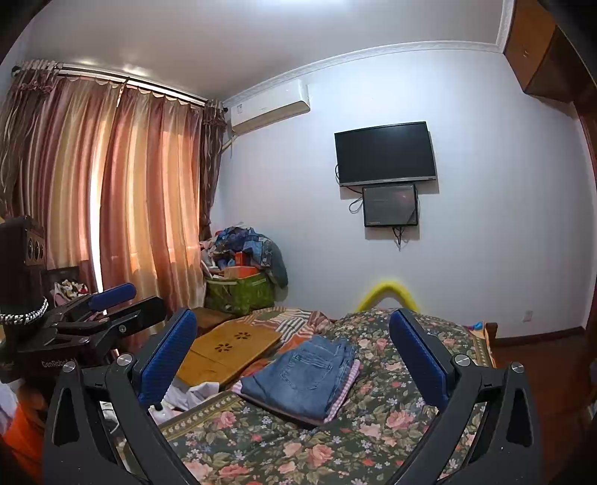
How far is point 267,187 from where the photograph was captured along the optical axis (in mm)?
2079

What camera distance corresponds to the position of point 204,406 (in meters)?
0.438

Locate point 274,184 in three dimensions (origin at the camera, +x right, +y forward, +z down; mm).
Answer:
(-165, 2039, -582)

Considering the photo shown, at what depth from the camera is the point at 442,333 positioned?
0.684m

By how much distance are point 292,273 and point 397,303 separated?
93.5cm

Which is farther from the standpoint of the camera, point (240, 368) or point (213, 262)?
point (213, 262)

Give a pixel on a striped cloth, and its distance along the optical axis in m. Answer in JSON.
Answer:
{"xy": [345, 388], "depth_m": 0.500}

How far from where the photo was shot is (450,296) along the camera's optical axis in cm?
137.6

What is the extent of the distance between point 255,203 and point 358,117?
4.045ft

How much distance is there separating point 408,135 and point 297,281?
59.12 inches

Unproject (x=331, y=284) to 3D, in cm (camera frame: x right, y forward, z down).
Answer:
(31.6, 185.2, 30.3)

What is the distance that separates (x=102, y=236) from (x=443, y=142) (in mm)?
2573

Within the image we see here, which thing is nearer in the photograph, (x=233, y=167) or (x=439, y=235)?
(x=439, y=235)

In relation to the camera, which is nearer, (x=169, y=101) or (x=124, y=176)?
(x=124, y=176)

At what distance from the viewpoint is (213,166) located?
7.250ft

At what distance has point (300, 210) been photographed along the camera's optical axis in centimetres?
192.9

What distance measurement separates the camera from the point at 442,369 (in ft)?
0.231

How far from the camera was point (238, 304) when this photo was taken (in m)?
1.755
